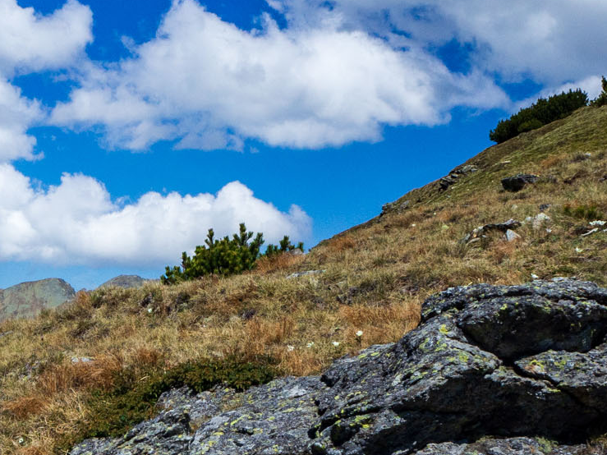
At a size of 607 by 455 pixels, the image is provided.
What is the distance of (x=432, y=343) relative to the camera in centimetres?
892

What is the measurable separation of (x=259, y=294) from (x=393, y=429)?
36.3 feet

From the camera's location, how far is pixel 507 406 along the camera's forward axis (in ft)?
28.0

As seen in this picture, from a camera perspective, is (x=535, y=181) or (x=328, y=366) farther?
(x=535, y=181)

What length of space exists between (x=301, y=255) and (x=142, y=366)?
1288 centimetres

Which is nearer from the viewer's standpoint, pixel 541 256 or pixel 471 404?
pixel 471 404

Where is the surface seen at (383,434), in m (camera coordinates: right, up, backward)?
(0.90, -2.47, -8.16)

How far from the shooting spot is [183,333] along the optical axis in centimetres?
1638

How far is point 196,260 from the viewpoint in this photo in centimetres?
2507

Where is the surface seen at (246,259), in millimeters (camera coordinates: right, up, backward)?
(-2228, -1241, -25347)

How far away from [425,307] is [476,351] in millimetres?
2083

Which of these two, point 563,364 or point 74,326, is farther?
point 74,326

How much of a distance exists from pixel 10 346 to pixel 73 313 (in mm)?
3460

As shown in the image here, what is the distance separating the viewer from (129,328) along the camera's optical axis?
18.6 m

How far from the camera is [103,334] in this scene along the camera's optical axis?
18.3 metres

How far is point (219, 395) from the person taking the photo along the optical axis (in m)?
11.4

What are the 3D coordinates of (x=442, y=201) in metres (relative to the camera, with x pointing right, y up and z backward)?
(6.12, 1.00, -33.54)

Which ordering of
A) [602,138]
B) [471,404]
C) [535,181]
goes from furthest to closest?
1. [602,138]
2. [535,181]
3. [471,404]

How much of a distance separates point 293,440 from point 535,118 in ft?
150

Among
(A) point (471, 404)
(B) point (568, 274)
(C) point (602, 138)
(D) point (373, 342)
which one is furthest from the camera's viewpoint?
(C) point (602, 138)

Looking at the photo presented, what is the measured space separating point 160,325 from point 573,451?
12.2 meters

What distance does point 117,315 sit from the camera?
19.9 meters

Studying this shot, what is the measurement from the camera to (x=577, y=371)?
28.5ft
